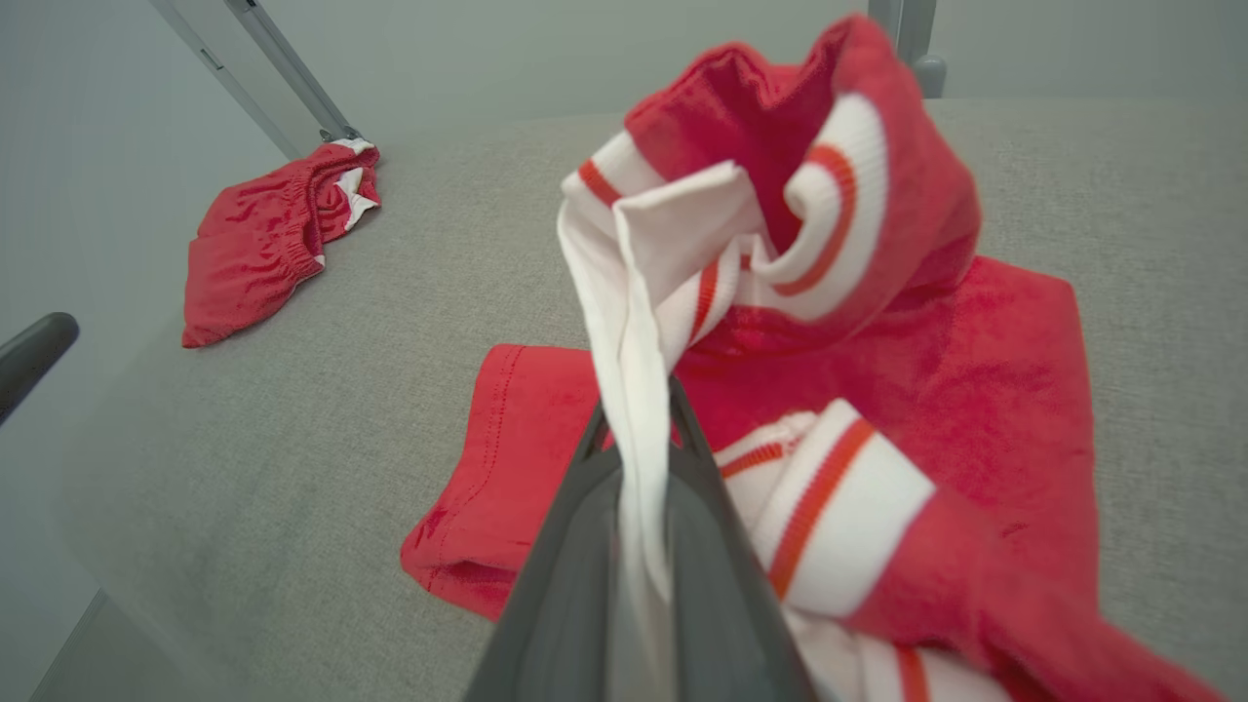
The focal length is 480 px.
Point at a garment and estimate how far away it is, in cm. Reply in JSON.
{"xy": [275, 215], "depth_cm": 39.8}
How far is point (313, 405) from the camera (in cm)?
29.5
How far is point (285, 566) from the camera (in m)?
0.240
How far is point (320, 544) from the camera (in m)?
0.241
